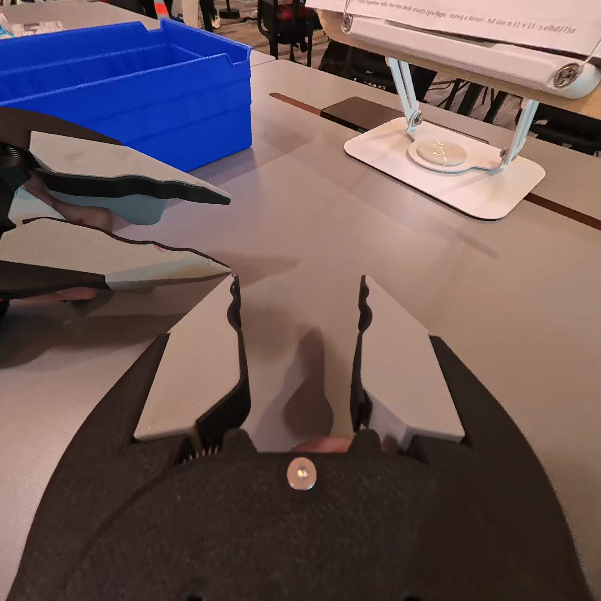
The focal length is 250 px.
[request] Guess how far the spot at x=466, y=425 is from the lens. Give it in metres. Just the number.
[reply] 0.062
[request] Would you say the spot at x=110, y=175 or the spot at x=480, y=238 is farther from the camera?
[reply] spot at x=480, y=238
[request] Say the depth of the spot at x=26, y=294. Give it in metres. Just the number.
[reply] 0.114
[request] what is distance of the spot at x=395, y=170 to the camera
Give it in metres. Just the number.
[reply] 0.323
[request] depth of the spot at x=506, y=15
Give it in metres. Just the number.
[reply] 0.175
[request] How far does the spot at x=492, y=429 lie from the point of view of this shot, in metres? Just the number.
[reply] 0.062
